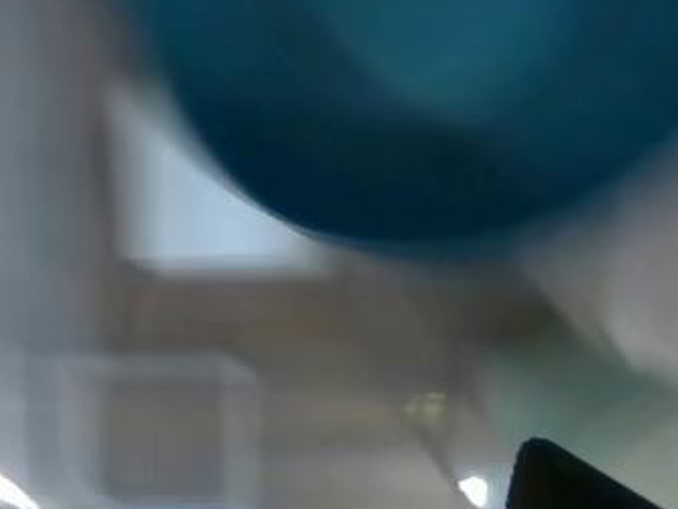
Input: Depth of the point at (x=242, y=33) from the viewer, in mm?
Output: The depth is 212 millimeters.
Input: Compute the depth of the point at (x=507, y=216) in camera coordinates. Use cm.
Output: That's 21.3 centimeters.
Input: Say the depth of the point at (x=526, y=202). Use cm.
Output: I'd estimate 21.5 centimeters.
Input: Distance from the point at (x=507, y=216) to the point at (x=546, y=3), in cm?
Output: About 7.6 centimeters apart.
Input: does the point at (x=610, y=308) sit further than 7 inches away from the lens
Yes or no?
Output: yes
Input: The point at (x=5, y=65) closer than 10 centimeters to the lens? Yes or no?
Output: no
